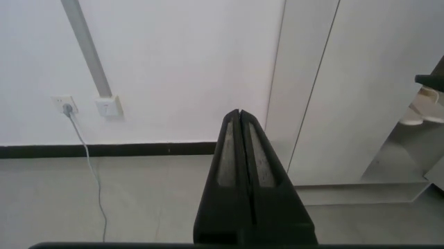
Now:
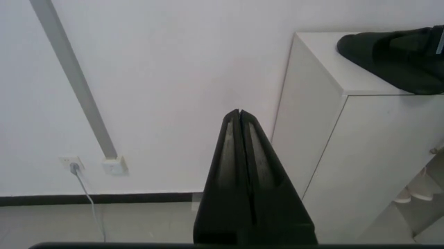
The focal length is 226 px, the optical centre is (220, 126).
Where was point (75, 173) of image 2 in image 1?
[69, 116]
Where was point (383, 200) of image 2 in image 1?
[394, 109]
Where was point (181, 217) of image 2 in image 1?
[180, 169]
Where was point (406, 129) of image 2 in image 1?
out of view
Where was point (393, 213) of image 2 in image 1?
[404, 155]
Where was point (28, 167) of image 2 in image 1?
[20, 110]
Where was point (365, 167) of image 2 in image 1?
[374, 49]
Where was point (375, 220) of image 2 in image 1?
[385, 162]
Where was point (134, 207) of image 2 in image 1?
[131, 160]
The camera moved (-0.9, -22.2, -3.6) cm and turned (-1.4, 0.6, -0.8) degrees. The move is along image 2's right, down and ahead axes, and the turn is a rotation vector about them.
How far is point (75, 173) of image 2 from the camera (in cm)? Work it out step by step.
Match in image 1: (69, 116)
Lens distortion: small
Without the rotation = (69, 116) rotated by (1.4, -0.6, 0.8) degrees = (66, 108)
Disparity in y = 108 − 173 = -65 px
Pixels from centre = 108 − 126 = -18 px
Depth = (focal length × move down − pixels from centre × move ahead) / disparity = (226 × (-22.2) − (-18) × (-3.6)) / (-65) = (-5017.2 − 64.8) / (-65) = -5082 / (-65) = 78.2 cm
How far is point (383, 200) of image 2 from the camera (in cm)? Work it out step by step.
Match in image 1: (394, 109)
Lens distortion: small
Without the rotation = (394, 109) rotated by (1.4, -0.6, 0.8) degrees = (391, 106)
Disparity in y = 106 − 200 = -94 px
Pixels from centre = 106 − 126 = -20 px
Depth = (focal length × move down − pixels from centre × move ahead) / disparity = (226 × (-22.2) − (-20) × (-3.6)) / (-94) = (-5017.2 − 72) / (-94) = -5089.2 / (-94) = 54.1 cm
